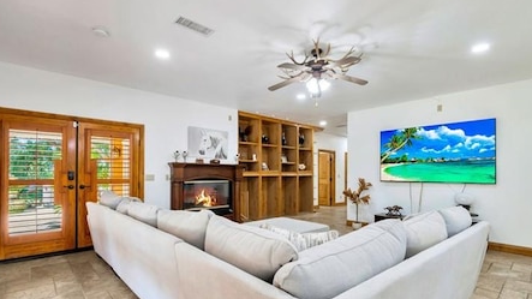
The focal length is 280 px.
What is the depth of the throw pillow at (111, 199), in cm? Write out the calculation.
Edges: (99, 193), (120, 202)
Physical size ≈ 26.3 cm
Size in the image = √((120 − 99)² + (202 − 193)²) = 23 px
Distance = focal length × physical size / size in the image = 280 × 26.3 / 23 = 320.2 cm
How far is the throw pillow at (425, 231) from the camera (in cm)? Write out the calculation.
Edges: (406, 249), (448, 233)
Physical size ≈ 27.4 cm
Size in the image = √((448 − 406)² + (249 − 233)²) = 45 px
Distance = focal length × physical size / size in the image = 280 × 27.4 / 45 = 170.5 cm
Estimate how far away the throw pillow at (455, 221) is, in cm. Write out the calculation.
Edges: (445, 223), (470, 214)
Physical size ≈ 20.1 cm
Size in the image = √((470 − 445)² + (223 − 214)²) = 27 px
Distance = focal length × physical size / size in the image = 280 × 20.1 / 27 = 208.4 cm
